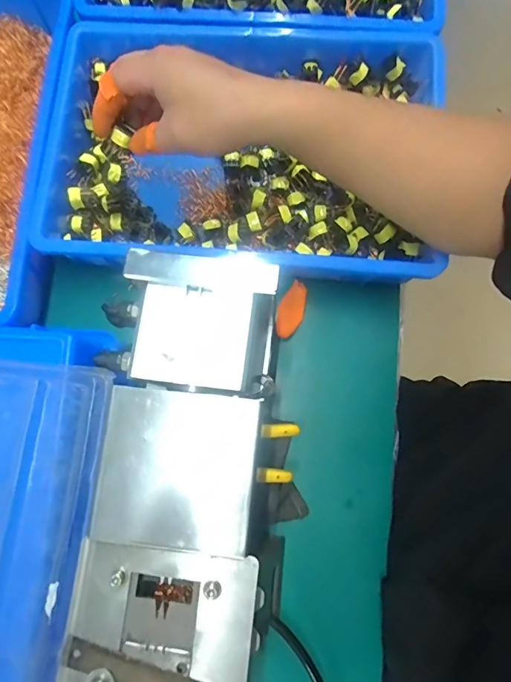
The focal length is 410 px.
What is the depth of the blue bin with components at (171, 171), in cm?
41.0
